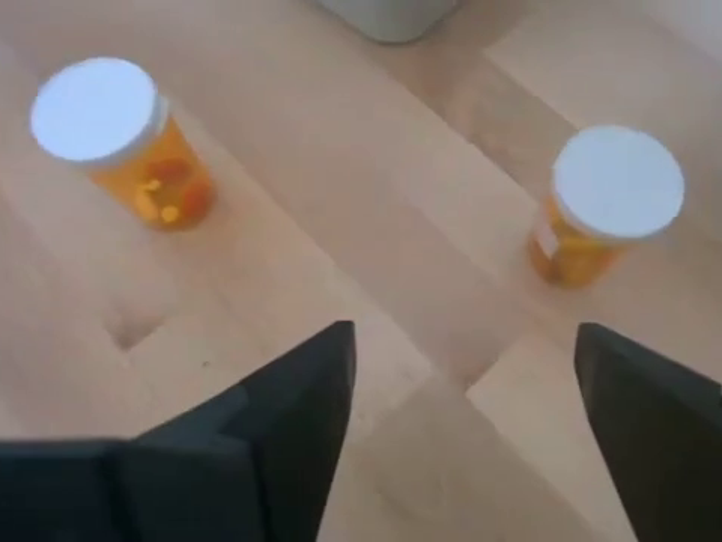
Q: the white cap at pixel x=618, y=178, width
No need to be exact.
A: 5 centimeters.
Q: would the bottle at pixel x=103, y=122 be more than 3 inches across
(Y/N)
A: N.
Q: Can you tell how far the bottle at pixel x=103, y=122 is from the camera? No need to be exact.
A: 18 centimeters.
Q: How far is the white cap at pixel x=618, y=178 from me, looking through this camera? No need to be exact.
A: 18 centimeters.
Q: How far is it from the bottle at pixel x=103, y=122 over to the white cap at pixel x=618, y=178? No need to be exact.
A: 19 centimeters.
